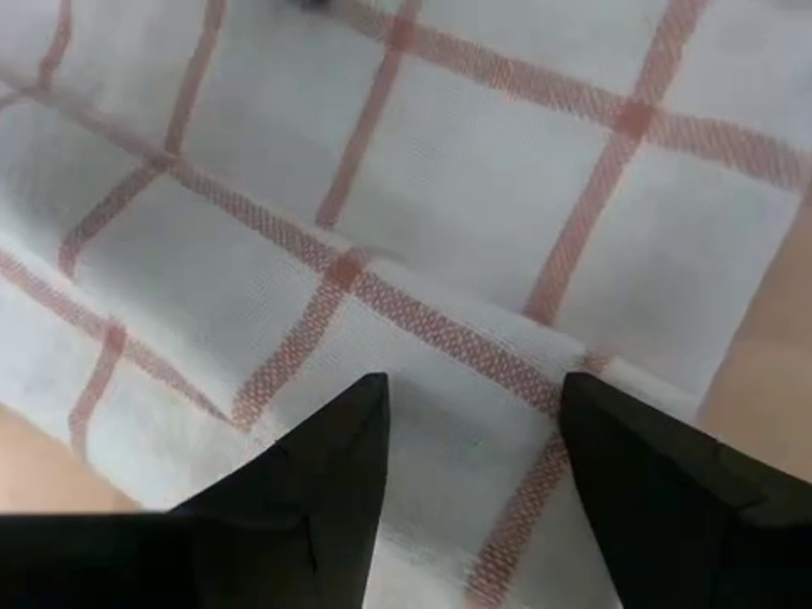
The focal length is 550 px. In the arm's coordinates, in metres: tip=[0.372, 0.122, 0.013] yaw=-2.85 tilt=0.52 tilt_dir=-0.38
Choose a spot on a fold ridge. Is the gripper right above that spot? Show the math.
Fold ridge: at (452, 330)
Where the gripper would land: (488, 397)
Offset right in the picture ~ -0.009 m
Offset up in the picture ~ 0.013 m
Picture right, in the arm's axes = (cos(yaw), sin(yaw)) = (cos(-2.85), sin(-2.85)) = (-0.958, -0.287)
Picture up, in the arm's axes = (-sin(yaw), cos(yaw)) = (0.287, -0.958)
Move = offset right * picture right + offset up * picture up = -0.009 * (-0.958, -0.287) + 0.013 * (0.287, -0.958) = (0.012, -0.010) m
Target = tip + move = (0.372, 0.122) + (0.012, -0.010) = (0.384, 0.112) m
Length of the move = sqrt(0.012**2 + (-0.010)**2) = 0.016 m
Lined up (within 0.02 m)? 0.016 < 0.02, so yes
